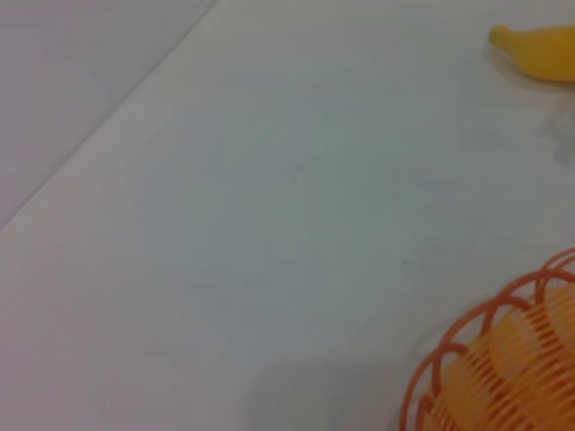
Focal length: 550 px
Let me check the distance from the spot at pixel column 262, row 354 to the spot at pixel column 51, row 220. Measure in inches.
roughly 7.4 inches
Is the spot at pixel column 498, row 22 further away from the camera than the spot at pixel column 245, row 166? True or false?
true
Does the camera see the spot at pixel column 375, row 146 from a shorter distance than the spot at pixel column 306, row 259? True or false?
false
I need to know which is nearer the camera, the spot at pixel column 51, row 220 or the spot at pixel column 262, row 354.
the spot at pixel column 262, row 354
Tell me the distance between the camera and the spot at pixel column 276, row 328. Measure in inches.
roughly 11.2 inches
